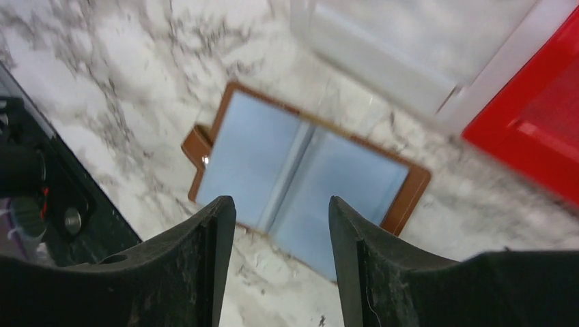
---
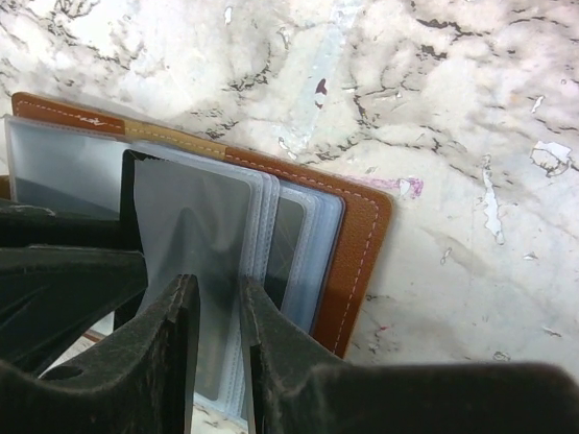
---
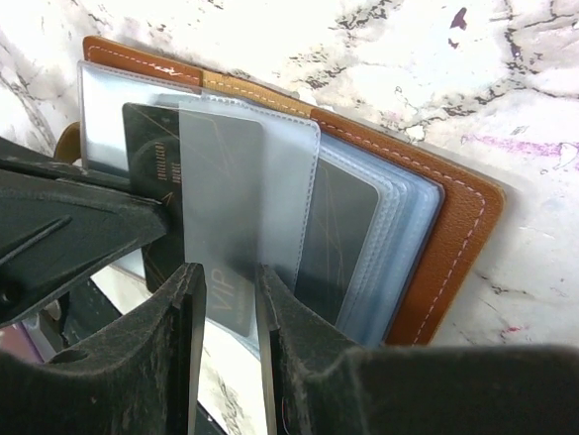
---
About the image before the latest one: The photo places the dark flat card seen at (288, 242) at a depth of 14.6 cm.
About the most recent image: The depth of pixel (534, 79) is 9.7 cm.
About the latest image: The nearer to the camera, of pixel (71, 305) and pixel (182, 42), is pixel (182, 42).
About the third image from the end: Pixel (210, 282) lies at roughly 10.4 cm from the camera.
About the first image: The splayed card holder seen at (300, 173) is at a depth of 21.6 cm.
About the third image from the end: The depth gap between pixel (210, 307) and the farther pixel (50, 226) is 25.6 cm.
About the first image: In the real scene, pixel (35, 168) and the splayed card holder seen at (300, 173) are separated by 32.4 cm, point to point.
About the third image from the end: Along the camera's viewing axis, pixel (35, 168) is 33.7 cm out.
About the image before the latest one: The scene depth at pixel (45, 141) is 17.7 cm.
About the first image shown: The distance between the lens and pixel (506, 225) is 17.5 cm.
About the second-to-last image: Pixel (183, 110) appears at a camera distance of 15.9 cm.
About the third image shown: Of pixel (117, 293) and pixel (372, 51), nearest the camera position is pixel (372, 51).
